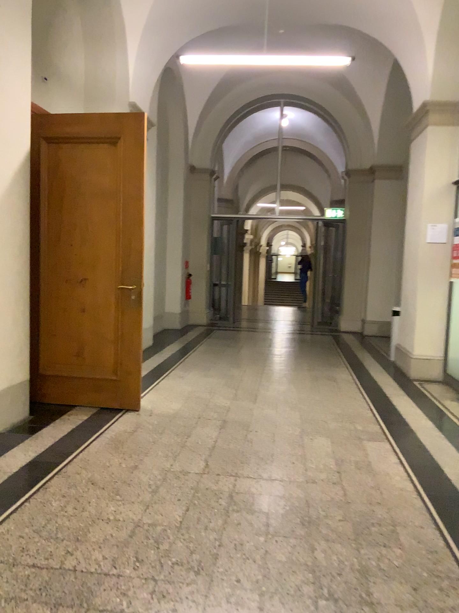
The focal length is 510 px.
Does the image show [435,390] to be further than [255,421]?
Yes

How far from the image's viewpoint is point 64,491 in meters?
2.62

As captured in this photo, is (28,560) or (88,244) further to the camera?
(88,244)

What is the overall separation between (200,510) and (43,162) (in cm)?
306

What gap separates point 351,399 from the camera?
4.52 m

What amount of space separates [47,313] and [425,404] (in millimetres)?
3309

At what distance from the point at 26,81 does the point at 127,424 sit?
2.54m

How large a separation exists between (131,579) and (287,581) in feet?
1.94

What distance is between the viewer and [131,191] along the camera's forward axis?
4.01 meters

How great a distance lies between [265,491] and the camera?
106 inches

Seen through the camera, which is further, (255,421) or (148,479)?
(255,421)

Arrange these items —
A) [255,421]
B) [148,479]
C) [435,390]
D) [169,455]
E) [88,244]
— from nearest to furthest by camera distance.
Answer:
[148,479] → [169,455] → [255,421] → [88,244] → [435,390]

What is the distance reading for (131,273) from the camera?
4070 millimetres

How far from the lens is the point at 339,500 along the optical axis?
2.62 metres

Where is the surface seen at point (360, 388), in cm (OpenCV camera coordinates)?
(129, 86, 495)

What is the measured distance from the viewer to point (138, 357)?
4164 millimetres

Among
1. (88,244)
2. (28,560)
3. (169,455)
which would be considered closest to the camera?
(28,560)

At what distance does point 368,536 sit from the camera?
2.29m

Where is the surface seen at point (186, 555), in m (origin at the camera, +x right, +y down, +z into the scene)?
(-0.17, 1.05, 2.09)

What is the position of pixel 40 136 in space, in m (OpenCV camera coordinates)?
(-1.53, -1.33, 4.14)

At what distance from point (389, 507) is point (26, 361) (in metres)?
2.76

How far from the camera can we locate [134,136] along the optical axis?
3.99 m

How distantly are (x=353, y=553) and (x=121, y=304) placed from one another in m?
2.62
